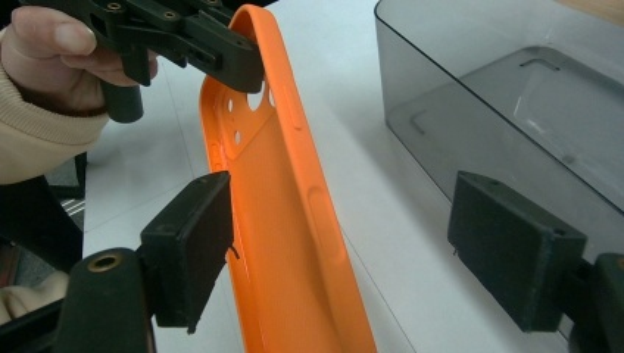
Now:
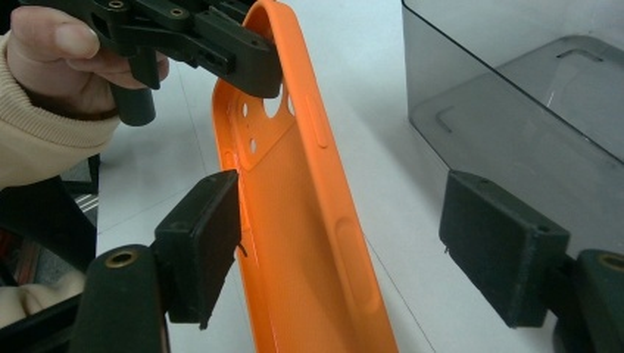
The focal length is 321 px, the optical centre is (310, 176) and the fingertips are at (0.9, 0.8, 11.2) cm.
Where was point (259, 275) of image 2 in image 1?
[248, 277]
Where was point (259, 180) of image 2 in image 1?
[243, 168]
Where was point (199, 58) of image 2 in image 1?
[189, 56]
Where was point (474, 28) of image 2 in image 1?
[444, 39]
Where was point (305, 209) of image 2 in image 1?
[287, 199]
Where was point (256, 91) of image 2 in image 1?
[241, 87]
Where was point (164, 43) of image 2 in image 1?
[157, 42]
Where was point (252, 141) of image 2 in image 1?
[236, 133]
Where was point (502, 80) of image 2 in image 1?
[465, 89]
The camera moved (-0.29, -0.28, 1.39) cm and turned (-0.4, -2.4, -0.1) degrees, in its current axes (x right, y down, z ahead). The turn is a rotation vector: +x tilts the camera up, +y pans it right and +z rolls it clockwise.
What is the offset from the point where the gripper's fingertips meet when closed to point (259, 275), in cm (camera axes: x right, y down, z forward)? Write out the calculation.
Match in image 1: (248, 277)
Lens distortion: small
Corrected for the turn = (248, 277) rotated by (0.4, 2.4, 0.1) degrees = (262, 274)
Disparity in x = 262 − 259 = 3 px, too small to triangulate
Depth by eye ≈ 15.6 cm
Right of the camera = (x − centre x) × depth ÷ focal length = (259 − 310) × 15.6 ÷ 321 = -2.5 cm
Down from the camera = (y − centre y) × depth ÷ focal length = (275 − 176) × 15.6 ÷ 321 = 4.8 cm
From the fingertips = (right, down, depth) − fingertips = (-2.5, 4.8, 15.6) − (0.9, 0.8, 11.2) = (-3.4, 4.0, 4.4) cm
Is that point where the fingertips would close? no
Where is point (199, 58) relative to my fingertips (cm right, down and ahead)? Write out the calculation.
Match in image 1: (189, 56)
Lens distortion: small
Corrected for the turn = (189, 56) rotated by (0.4, 2.4, 0.1) degrees = (204, 55)
Disparity in x = 204 − 199 = 5 px, too small to triangulate
Depth by eye ≈ 14.1 cm
Right of the camera = (x − centre x) × depth ÷ focal length = (199 − 310) × 14.1 ÷ 321 = -4.9 cm
Down from the camera = (y − centre y) × depth ÷ focal length = (58 − 176) × 14.1 ÷ 321 = -5.2 cm
From the fingertips = (right, down, depth) − fingertips = (-4.9, -5.2, 14.1) − (0.9, 0.8, 11.2) = (-5.8, -6.0, 2.9) cm
Is that point where the fingertips would close? no
